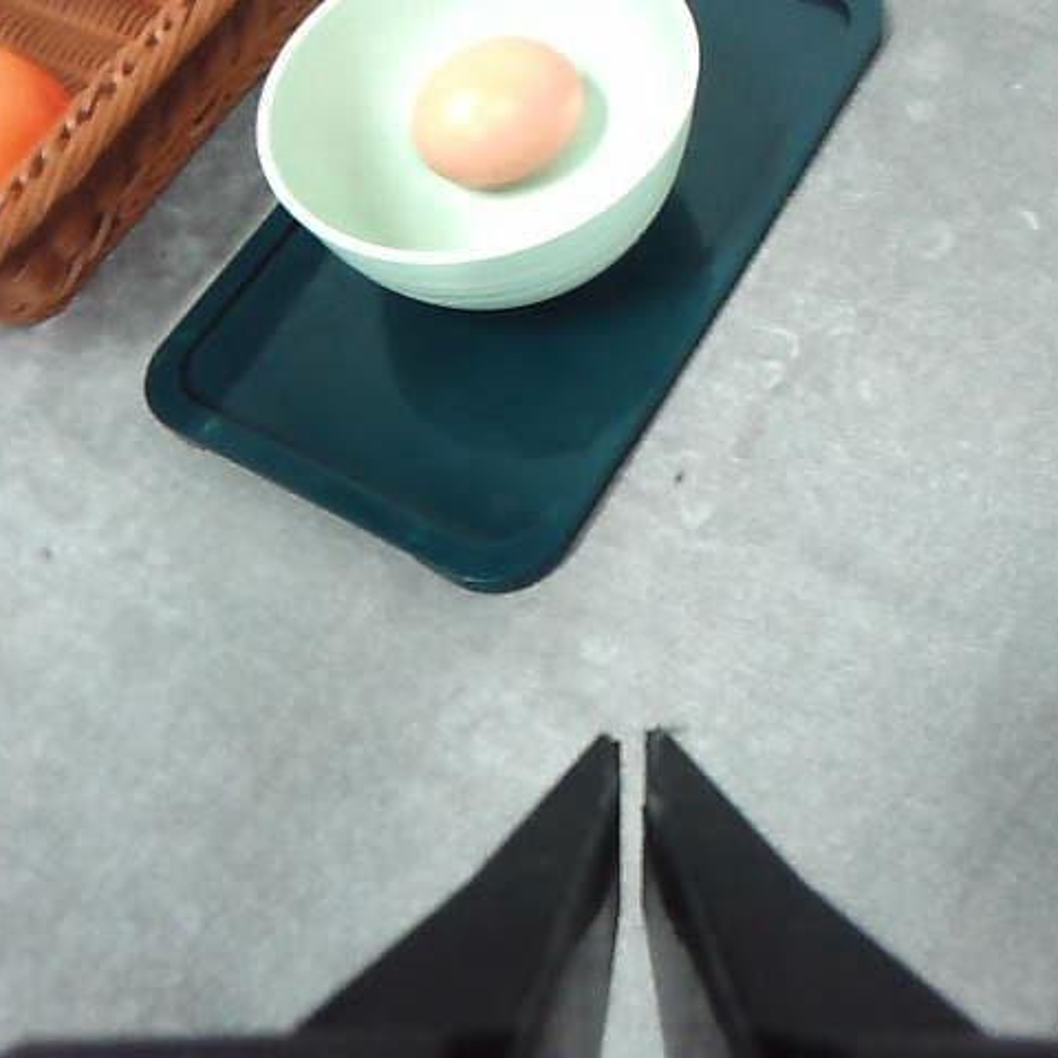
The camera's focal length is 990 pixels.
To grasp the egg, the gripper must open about 5.9 cm.
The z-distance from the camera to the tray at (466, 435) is 31.7 cm.
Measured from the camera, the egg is 32.4 cm away.
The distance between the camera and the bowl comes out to 33.4 cm.
